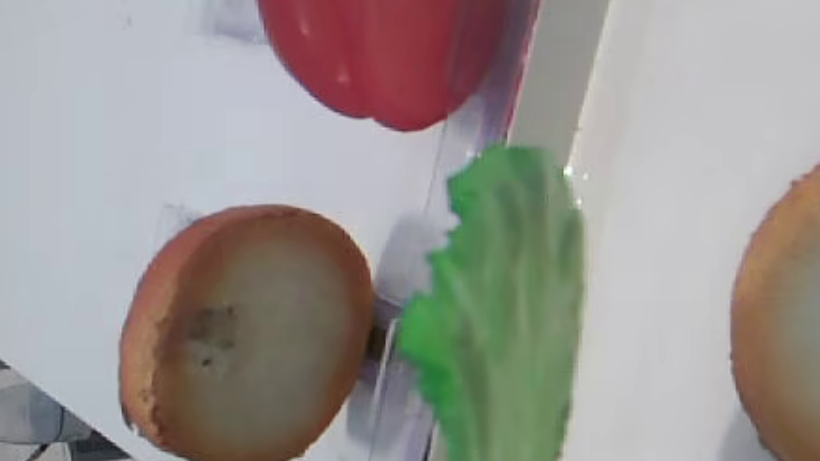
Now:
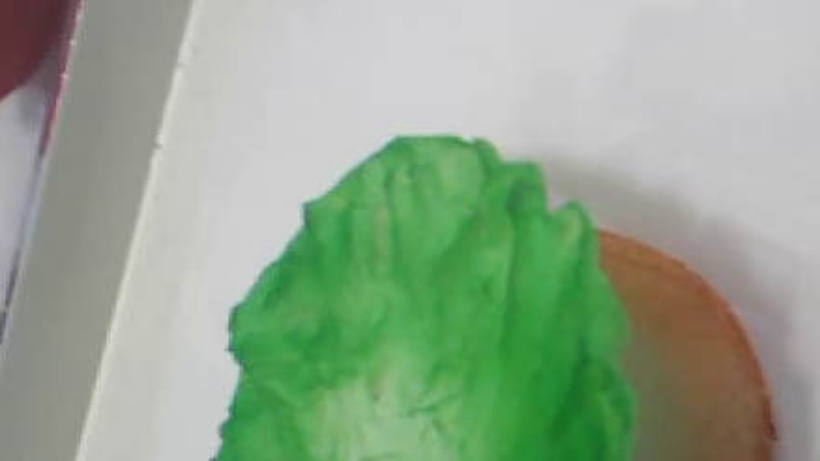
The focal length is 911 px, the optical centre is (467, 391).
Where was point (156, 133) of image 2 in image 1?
[579, 119]
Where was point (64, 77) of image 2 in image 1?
[526, 78]
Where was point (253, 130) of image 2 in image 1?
[663, 104]
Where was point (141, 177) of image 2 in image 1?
[567, 153]
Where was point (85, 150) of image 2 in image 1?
[534, 133]
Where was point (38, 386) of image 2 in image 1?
hidden
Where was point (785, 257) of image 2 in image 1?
out of view
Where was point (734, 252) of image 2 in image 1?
out of view
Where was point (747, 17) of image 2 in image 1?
out of view
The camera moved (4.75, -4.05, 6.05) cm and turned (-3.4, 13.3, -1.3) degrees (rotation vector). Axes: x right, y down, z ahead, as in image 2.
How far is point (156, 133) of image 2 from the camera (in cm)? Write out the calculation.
In image 1: (579, 119)
Lens distortion: small
Without the rotation = (579, 119) rotated by (3.4, -13.3, 1.3) degrees = (374, 60)
Disparity in x = 374 - 156 = 218 px
Pixels from centre = 374 - 467 = -93 px
Depth = (focal length × move right - pixels from centre × move ahead) / disparity = (911 × 4.75 - (-93) × 6.05) / 218 = (4327.25 - (-562.65)) / 218 = 4889.9 / 218 = 22.4 cm
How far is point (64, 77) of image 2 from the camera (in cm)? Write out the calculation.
In image 1: (526, 78)
Lens distortion: small
Without the rotation = (526, 78) rotated by (3.4, -13.3, 1.3) degrees = (320, 11)
Disparity in x = 320 - 64 = 256 px
Pixels from centre = 320 - 467 = -147 px
Depth = (focal length × move right - pixels from centre × move ahead) / disparity = (911 × 4.75 - (-147) × 6.05) / 256 = (4327.25 - (-889.35)) / 256 = 5216.6 / 256 = 20.4 cm
